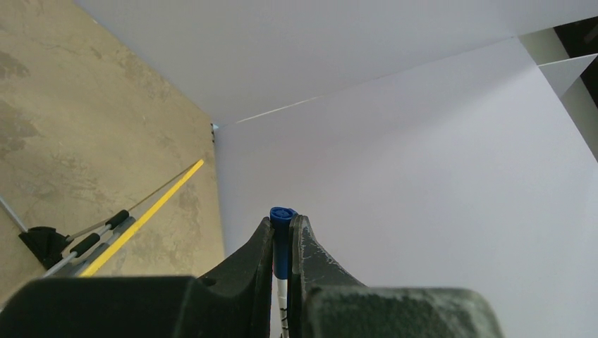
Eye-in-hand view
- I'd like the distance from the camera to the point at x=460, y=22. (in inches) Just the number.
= 29.5
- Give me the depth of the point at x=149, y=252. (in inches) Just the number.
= 21.0
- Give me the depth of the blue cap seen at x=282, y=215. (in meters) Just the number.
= 0.139
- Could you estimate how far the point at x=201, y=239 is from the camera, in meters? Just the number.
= 0.707
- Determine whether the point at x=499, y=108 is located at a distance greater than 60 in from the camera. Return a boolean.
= false
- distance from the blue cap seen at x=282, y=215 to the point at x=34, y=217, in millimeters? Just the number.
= 389
